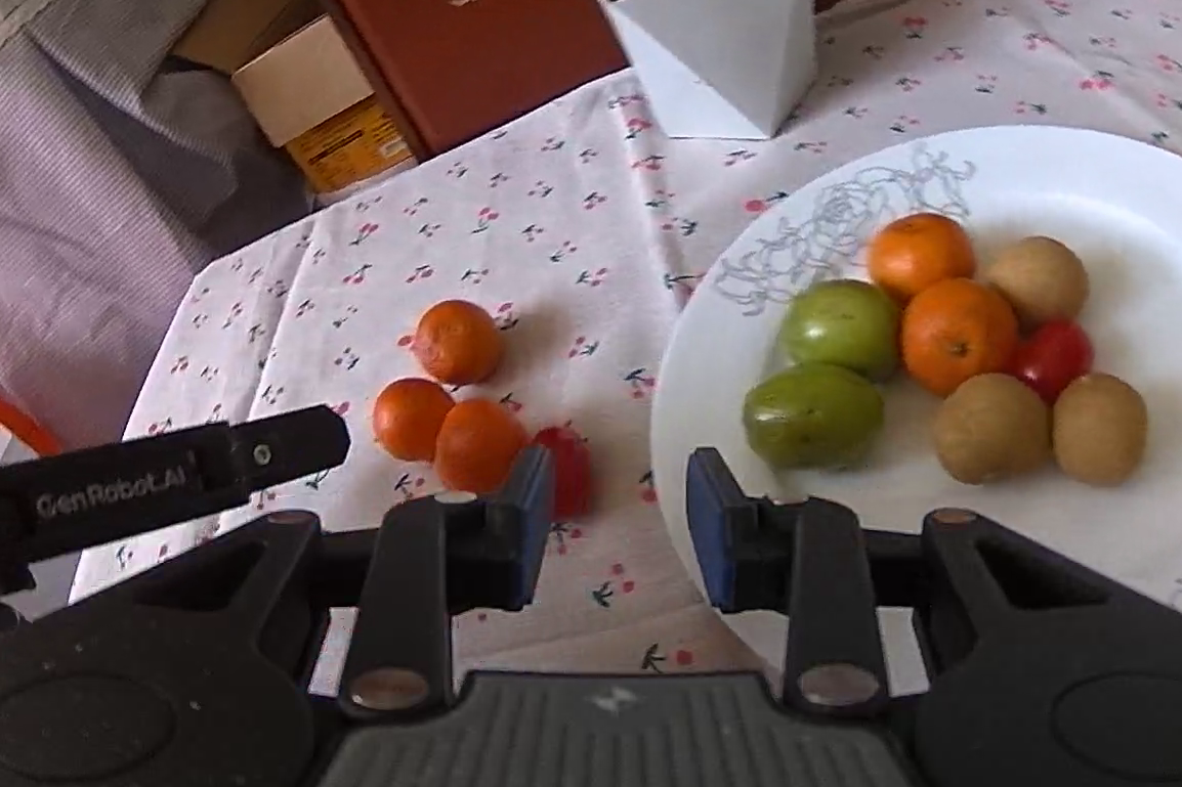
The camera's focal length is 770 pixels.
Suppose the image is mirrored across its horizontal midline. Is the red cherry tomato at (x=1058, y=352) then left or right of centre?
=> right
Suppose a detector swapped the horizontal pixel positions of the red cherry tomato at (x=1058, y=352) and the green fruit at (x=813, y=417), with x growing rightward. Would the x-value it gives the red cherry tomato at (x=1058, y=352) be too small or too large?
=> too small
